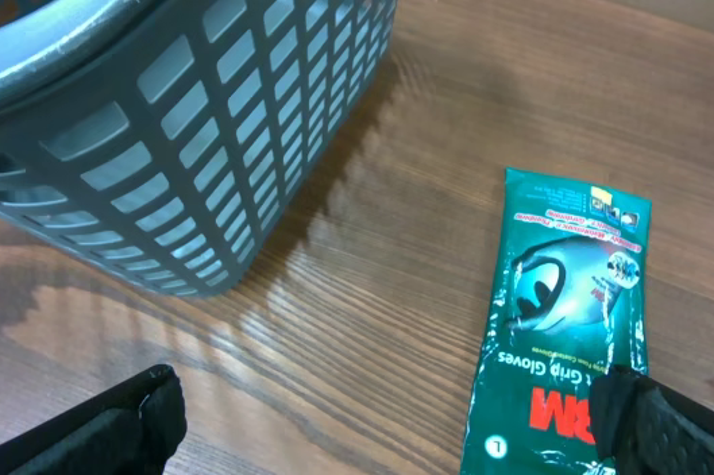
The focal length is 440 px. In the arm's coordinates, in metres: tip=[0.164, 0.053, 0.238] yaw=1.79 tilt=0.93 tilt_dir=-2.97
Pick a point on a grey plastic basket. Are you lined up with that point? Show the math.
Grey plastic basket: at (145, 142)
Spot straight below the gripper: (369, 437)
Offset right in the picture ≈ -0.093 m
Offset up in the picture ≈ 0.093 m
Picture right, in the arm's axes = (cos(yaw), sin(yaw)) = (cos(1.79), sin(1.79)) = (-0.217, 0.976)
Picture up, in the arm's axes = (-sin(yaw), cos(yaw)) = (-0.976, -0.217)
Move = offset right × picture right + offset up × picture up = -0.093 × (-0.217, 0.976) + 0.093 × (-0.976, -0.217) = (-0.071, -0.111) m
Goal = tip + move = (0.164, 0.053) + (-0.071, -0.111) = (0.093, -0.058) m
Distance to move = √((-0.071)² + (-0.111)²) = 0.132 m
Lined up (within 0.02 m)? 0.132 ≥ 0.02, so no
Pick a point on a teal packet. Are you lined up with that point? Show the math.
Teal packet: at (564, 325)
Spot straight below the gripper: (369, 437)
Offset right in the picture ≈ 0.156 m
Offset up in the picture ≈ 0.082 m
Picture right, in the arm's axes = (cos(yaw), sin(yaw)) = (cos(1.79), sin(1.79)) = (-0.217, 0.976)
Picture up, in the arm's axes = (-sin(yaw), cos(yaw)) = (-0.976, -0.217)
Move = offset right × picture right + offset up × picture up = 0.156 × (-0.217, 0.976) + 0.082 × (-0.976, -0.217) = (-0.114, 0.134) m
Goal = tip + move = (0.164, 0.053) + (-0.114, 0.134) = (0.050, 0.187) m
Distance to move = √((-0.114)² + 0.134²) = 0.176 m
Lined up (within 0.02 m)? 0.176 ≥ 0.02, so no
